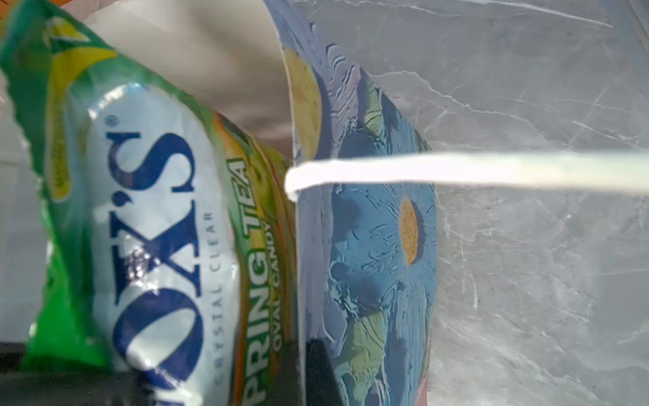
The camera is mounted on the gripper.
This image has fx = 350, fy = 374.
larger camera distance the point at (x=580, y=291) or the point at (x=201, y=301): The point at (x=580, y=291)
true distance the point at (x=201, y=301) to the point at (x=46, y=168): 4.4 cm
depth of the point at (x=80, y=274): 7.6 cm
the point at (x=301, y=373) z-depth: 8.4 cm
